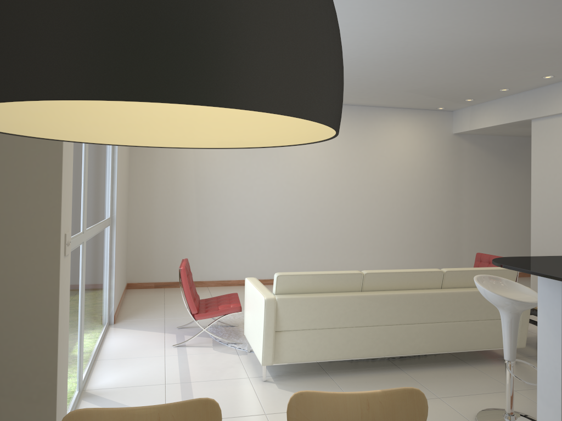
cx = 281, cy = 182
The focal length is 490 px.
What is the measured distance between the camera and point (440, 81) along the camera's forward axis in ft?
22.5

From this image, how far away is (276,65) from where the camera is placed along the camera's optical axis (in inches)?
22.7

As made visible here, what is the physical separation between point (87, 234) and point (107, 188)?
5.17ft

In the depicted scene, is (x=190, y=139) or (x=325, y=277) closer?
(x=190, y=139)

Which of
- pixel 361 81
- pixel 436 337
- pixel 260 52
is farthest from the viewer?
pixel 361 81

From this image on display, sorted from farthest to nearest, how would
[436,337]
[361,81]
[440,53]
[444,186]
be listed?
[444,186]
[361,81]
[440,53]
[436,337]

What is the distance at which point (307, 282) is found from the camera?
13.5ft

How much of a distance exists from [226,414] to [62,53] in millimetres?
3490

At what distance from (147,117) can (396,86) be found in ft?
21.6

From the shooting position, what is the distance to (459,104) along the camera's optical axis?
8.61 m

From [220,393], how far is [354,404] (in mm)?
2357

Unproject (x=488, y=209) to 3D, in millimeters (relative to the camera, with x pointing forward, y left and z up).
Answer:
(9397, -4018, -528)

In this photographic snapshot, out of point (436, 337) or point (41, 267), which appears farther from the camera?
point (436, 337)

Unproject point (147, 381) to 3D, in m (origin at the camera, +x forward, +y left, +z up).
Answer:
(4.06, 1.11, -1.67)

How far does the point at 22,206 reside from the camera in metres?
2.15

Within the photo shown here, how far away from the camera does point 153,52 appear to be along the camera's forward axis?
0.51m

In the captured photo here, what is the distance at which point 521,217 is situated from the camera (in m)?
9.57

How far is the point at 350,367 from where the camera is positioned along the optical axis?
176 inches

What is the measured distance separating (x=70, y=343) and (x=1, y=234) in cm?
154

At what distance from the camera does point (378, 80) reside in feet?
22.5

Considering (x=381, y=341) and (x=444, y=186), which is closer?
(x=381, y=341)

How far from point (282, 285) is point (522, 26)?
3265 mm

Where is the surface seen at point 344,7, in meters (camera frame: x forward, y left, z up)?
(4.16, -0.54, 1.49)
